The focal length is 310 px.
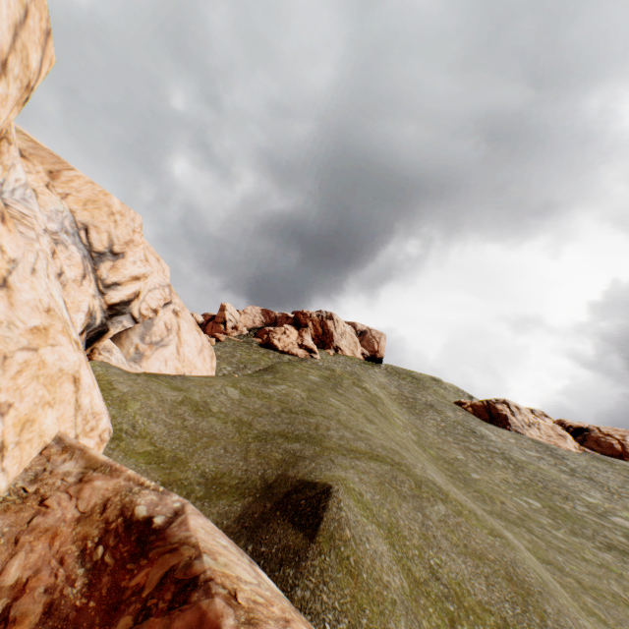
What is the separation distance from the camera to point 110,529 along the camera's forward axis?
4.98 m

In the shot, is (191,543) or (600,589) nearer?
(191,543)

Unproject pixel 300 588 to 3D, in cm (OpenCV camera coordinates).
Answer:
(-22, 429, 493)

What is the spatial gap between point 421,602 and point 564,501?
78.2 feet

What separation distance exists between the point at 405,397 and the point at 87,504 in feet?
155

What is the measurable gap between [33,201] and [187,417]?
805 cm

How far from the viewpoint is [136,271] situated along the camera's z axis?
1375cm

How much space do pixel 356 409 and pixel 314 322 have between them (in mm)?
53862

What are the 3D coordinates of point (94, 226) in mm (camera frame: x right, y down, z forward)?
(-8594, -3441, 12305)

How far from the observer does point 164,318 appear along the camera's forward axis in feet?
61.8

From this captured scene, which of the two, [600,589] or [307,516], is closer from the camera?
[307,516]

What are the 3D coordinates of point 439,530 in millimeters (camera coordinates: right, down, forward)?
(3077, 5297, 7723)

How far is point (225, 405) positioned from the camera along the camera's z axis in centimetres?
1369

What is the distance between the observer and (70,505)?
5281 mm

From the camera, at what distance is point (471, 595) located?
20.7 feet

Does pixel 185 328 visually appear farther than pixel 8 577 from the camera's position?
Yes

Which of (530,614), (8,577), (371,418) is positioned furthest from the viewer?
(371,418)

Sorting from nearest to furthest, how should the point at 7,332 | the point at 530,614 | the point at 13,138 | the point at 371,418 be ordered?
the point at 7,332
the point at 530,614
the point at 13,138
the point at 371,418

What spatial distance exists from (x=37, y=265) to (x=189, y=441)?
6495 millimetres

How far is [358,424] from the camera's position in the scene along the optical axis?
15.4m

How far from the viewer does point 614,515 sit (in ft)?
69.5

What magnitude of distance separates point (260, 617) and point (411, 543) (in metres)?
4.79

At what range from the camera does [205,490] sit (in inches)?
313
